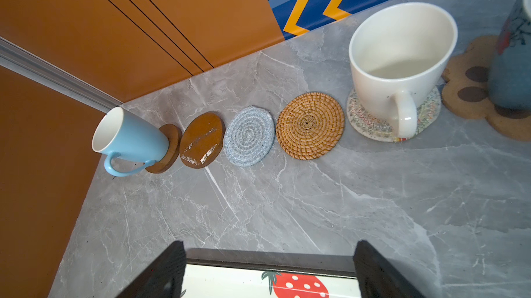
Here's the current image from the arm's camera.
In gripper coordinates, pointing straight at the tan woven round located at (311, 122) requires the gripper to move down.
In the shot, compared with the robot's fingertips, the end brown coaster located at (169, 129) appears higher.
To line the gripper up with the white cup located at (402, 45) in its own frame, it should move 6 inches right and 3 inches up.
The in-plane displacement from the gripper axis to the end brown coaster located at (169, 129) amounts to 9 inches left and 4 inches down.
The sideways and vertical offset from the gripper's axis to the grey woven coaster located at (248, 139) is 1 inch left and 3 inches down.
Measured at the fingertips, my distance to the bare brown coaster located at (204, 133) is 13 inches.
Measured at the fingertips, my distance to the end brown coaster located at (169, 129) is 17 inches.
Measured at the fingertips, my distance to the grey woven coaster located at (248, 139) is 10 inches.
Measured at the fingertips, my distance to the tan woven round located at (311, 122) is 9 inches.
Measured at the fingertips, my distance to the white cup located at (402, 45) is 9 inches.
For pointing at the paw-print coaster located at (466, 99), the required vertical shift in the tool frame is up.
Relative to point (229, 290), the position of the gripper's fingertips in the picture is higher.
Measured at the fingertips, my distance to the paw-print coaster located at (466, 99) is 11 inches.
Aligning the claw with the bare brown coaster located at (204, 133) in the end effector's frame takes 5 inches left and 3 inches down.
